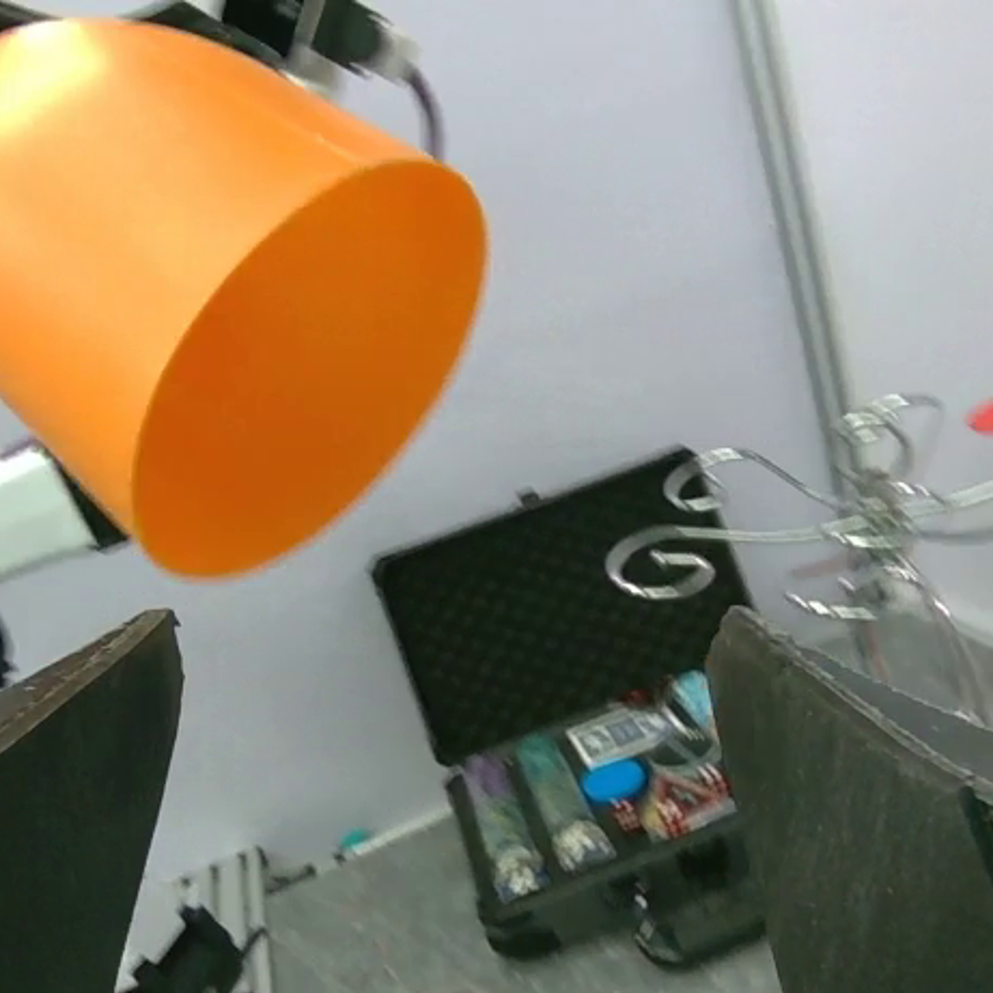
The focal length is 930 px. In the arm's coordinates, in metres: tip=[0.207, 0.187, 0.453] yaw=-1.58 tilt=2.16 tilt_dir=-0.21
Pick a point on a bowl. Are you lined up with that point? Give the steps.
Bowl: pixel (192, 281)
Going straight down, the gripper lands at: (444, 624)
Error right in the picture ≈ -0.018 m
Error up in the picture ≈ -0.003 m
Picture right, in the arm's axes = (cos(yaw), sin(yaw)) = (cos(-1.58), sin(-1.58)) = (-0.009, -1.000)
Picture up, in the arm's axes = (-sin(yaw), cos(yaw)) = (1.000, -0.009)
Move = error right × picture right + error up × picture up = -0.018 × (-0.009, -1.000) + (-0.003) × (1.000, -0.009) = (-0.003, 0.018) m
Target = tip + move = (0.207, 0.187) + (-0.003, 0.018) = (0.204, 0.205) m
Distance to move = √((-0.003)² + 0.018²) = 0.018 m
Lined up (within 0.02 m)? 0.018 < 0.02, so yes
